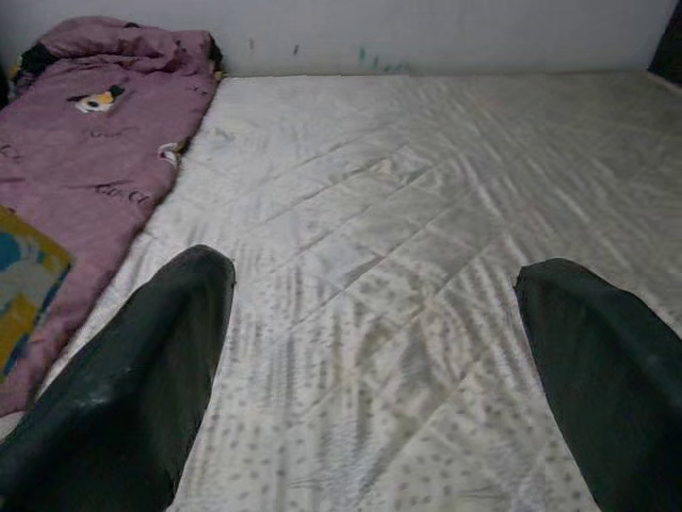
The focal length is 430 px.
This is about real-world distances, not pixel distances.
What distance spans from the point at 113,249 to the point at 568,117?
1.012 m

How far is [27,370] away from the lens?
1.544 feet

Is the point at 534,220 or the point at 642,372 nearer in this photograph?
the point at 642,372

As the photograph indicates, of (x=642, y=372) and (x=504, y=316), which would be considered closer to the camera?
(x=642, y=372)

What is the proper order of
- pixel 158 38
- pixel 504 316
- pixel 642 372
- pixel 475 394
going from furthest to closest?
pixel 158 38, pixel 504 316, pixel 475 394, pixel 642 372

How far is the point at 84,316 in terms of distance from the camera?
0.550m

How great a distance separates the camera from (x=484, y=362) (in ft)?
1.649

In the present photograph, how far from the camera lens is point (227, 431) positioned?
0.441 meters

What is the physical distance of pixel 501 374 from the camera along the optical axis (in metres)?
0.490

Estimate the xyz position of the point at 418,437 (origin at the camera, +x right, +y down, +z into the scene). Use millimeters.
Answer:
(80, 185, 435)

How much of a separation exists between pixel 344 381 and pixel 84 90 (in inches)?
39.22

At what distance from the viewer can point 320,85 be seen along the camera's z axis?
1.181 meters

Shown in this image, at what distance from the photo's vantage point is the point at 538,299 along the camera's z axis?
0.094 meters

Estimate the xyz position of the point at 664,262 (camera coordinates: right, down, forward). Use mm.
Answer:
(481, 16, 639)

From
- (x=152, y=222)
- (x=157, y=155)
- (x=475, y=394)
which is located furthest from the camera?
(x=157, y=155)

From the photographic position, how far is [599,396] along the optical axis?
0.240ft

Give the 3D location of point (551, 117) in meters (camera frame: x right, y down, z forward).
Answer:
(0.508, -0.319, 1.033)

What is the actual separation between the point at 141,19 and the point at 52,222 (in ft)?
2.465

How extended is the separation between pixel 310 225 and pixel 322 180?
0.452 ft

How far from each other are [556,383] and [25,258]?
0.915ft

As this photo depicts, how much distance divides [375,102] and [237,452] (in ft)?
2.955

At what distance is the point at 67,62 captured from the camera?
1128mm

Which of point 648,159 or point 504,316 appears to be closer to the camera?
point 504,316
